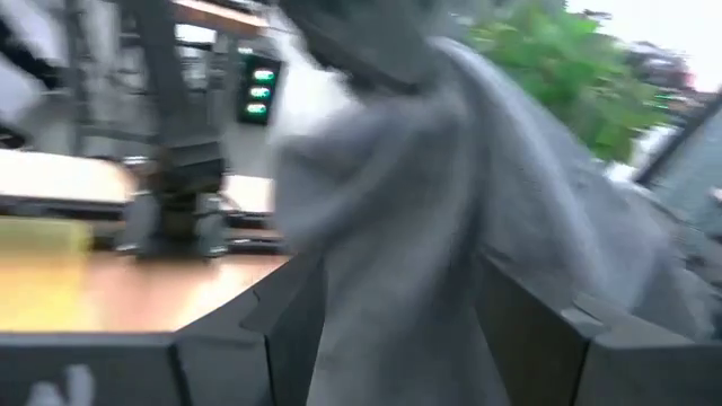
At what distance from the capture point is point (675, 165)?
3.51 meters

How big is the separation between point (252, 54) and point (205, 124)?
1.94m

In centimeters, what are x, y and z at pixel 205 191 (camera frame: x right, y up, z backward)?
(-19.2, 1.2, -45.8)

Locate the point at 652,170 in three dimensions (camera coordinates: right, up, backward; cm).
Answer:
(296.1, 30.1, -365.5)

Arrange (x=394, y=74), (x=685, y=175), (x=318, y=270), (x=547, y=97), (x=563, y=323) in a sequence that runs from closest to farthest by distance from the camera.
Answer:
1. (x=563, y=323)
2. (x=318, y=270)
3. (x=394, y=74)
4. (x=547, y=97)
5. (x=685, y=175)

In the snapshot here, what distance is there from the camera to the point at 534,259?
101 mm

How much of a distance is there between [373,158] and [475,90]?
0.121 ft

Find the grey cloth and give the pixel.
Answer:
(394, 259)

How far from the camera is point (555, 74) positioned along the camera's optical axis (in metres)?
0.29

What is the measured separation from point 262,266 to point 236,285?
0.05m

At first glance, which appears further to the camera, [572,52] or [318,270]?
[572,52]

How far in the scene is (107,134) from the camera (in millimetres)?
1564

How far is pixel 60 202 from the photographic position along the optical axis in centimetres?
45.5

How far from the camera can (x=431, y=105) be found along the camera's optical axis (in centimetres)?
11.0

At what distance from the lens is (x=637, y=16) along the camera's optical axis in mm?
3028

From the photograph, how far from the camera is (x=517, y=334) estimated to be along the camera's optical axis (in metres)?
0.08

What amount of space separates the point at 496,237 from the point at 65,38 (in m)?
1.80

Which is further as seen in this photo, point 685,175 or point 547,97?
point 685,175
